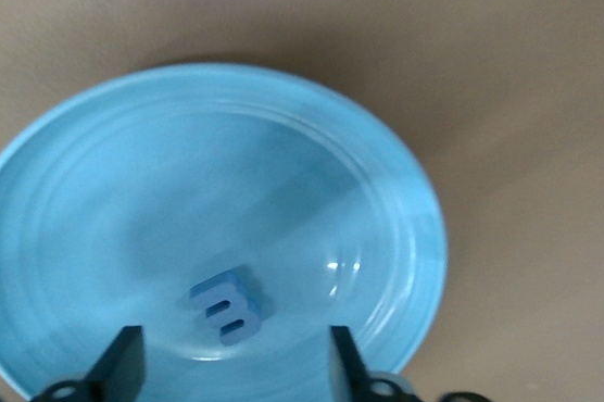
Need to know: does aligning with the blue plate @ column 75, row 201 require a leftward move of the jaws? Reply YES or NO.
YES.

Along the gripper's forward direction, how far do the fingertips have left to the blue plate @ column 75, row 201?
0.010 meters ahead.

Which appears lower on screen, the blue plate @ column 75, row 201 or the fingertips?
The fingertips are lower in the picture.

